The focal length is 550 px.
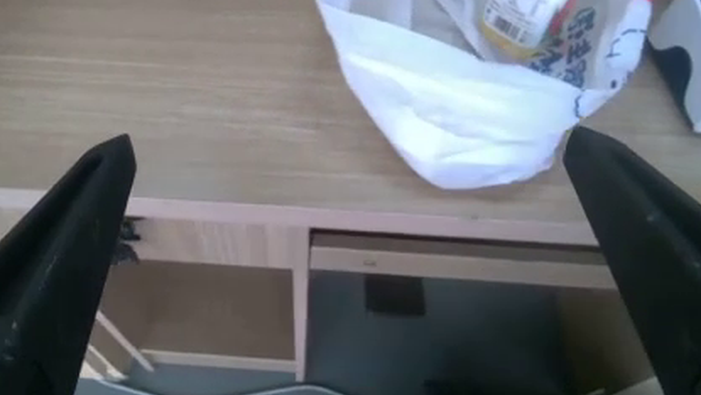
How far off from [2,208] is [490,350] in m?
0.90

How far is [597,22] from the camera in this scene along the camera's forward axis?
1.545 ft

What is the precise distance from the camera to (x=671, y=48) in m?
0.48

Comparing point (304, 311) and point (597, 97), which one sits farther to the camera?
point (304, 311)

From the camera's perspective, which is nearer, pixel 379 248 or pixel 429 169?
pixel 429 169

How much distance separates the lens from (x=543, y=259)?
48.7cm

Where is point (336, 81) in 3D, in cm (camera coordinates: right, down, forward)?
(-1.1, -9.7, 46.5)

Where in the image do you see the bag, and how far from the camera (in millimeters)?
(482, 64), 371 millimeters

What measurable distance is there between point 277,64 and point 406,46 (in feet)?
0.45

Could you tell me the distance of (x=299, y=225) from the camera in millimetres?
416

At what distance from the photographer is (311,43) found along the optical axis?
1.591 feet

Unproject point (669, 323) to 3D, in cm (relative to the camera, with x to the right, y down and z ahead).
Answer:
(5.3, 2.1, 10.0)

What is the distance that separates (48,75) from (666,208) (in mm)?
466

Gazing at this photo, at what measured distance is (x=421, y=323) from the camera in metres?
1.10

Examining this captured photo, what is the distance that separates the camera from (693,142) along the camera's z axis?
469 mm

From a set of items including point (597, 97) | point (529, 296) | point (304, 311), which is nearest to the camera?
point (597, 97)

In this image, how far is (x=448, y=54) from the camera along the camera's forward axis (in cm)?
37.0

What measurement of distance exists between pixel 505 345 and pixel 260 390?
467 mm
